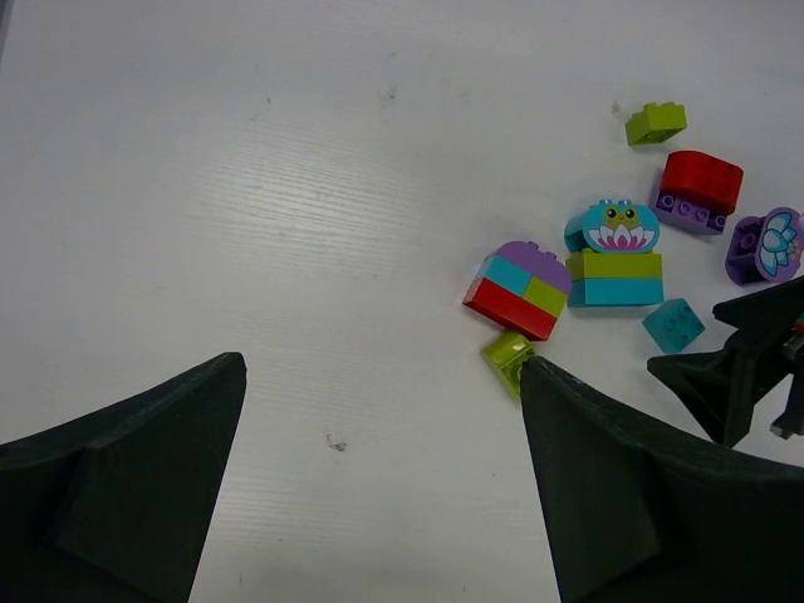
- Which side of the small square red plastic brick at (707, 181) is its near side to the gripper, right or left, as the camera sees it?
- Left.
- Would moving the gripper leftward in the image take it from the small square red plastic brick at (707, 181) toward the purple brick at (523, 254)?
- Yes.
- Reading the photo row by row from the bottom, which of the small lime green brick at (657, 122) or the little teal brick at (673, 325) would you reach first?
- The little teal brick.
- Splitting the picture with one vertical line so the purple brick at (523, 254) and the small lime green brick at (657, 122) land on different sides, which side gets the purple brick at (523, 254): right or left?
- Left.
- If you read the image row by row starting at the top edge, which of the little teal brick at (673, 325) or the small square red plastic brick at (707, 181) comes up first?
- The small square red plastic brick.
